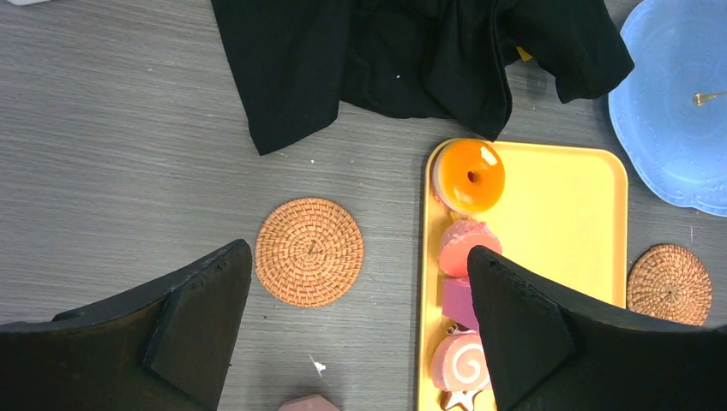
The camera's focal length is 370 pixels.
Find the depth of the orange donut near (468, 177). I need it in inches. 13 in
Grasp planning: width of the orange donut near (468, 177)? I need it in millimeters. 67 mm
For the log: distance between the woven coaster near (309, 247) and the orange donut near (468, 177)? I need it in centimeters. 16 cm
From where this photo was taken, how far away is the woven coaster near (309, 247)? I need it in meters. 0.33 m
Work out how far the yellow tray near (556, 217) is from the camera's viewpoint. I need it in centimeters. 38 cm
